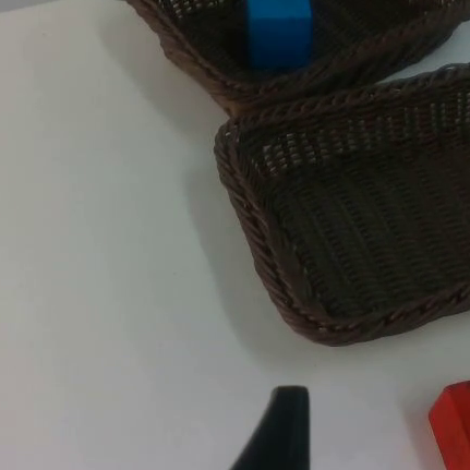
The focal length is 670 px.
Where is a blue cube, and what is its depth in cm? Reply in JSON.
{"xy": [279, 14], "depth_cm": 53.4}
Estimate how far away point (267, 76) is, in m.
0.57
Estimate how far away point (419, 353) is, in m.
0.45
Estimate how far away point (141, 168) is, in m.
0.53
